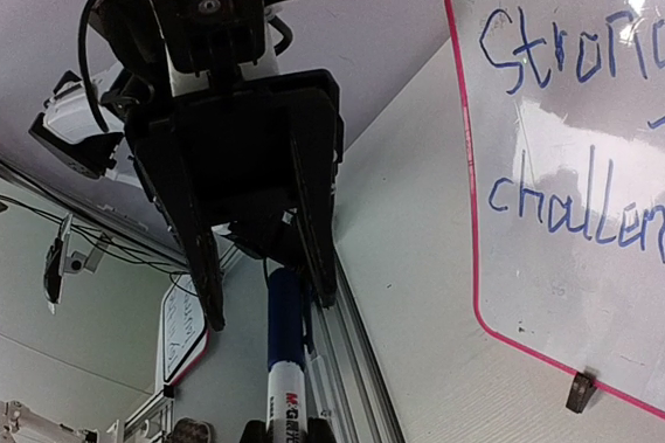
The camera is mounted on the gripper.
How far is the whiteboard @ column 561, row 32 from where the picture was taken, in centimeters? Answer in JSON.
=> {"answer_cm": 18}
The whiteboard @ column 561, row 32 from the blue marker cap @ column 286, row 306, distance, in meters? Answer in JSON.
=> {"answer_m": 0.22}
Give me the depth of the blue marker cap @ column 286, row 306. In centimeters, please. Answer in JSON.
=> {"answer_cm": 13}
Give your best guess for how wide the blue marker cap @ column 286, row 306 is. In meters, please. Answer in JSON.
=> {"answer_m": 0.01}
